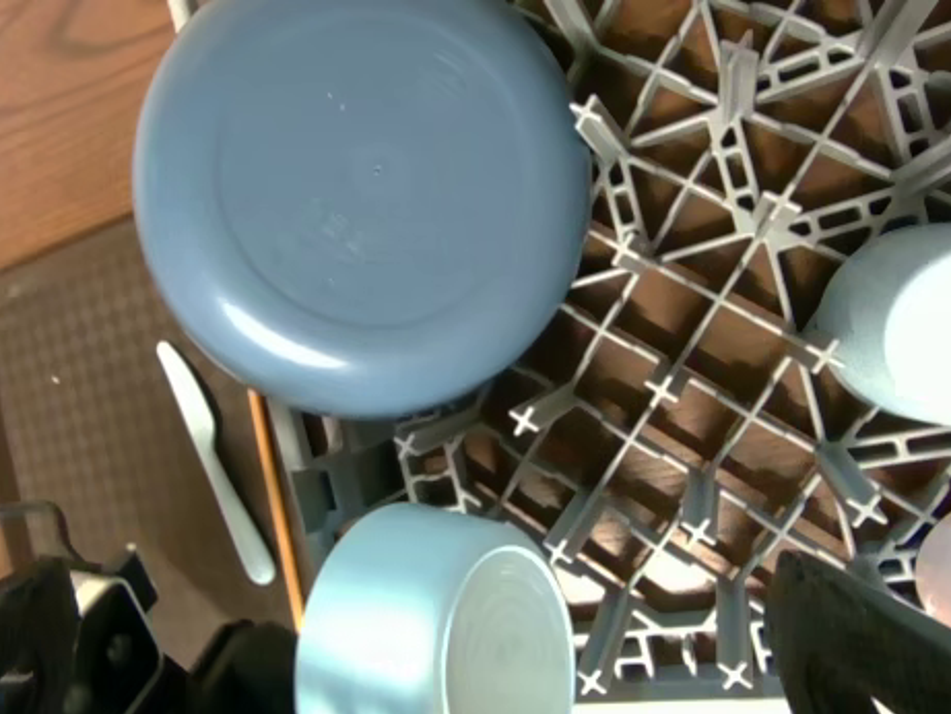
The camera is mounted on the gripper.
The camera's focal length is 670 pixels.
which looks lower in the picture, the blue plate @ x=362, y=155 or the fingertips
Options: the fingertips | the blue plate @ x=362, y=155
the fingertips
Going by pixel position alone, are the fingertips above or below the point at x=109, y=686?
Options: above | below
above
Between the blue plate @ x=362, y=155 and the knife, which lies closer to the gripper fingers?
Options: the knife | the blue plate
the blue plate
